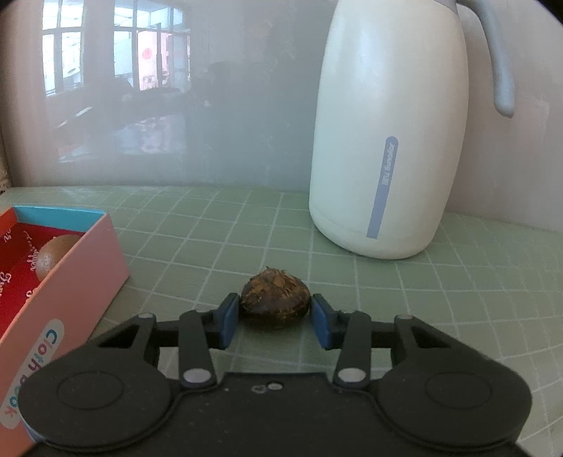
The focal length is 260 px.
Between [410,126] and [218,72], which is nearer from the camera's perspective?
[410,126]

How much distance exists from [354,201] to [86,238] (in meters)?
0.187

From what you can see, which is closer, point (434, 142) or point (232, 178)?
point (434, 142)

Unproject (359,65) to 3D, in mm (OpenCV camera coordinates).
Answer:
(56, -118, 143)

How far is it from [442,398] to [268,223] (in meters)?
0.223

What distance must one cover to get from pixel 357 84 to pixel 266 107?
15.0 cm

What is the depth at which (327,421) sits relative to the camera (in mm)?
43

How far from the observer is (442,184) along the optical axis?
173 mm

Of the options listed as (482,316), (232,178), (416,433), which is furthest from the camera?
(232,178)

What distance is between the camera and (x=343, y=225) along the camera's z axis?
205 mm

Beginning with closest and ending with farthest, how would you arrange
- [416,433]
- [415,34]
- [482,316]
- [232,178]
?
1. [416,433]
2. [415,34]
3. [482,316]
4. [232,178]

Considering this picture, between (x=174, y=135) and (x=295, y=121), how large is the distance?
162 mm

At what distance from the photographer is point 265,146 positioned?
303mm

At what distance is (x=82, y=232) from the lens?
17.0 centimetres

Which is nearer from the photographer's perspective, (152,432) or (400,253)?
(152,432)

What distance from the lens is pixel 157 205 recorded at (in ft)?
0.937

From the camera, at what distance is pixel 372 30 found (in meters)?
0.126

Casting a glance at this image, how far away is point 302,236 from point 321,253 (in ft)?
0.090

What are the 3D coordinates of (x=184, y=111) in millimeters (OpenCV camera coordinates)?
(-116, -163, 292)

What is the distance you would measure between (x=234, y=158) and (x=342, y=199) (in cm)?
17.5

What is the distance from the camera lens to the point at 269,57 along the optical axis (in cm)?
24.3

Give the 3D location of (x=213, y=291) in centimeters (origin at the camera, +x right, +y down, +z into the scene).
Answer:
(-4.5, 3.7, 18.1)

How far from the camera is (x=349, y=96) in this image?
0.516ft
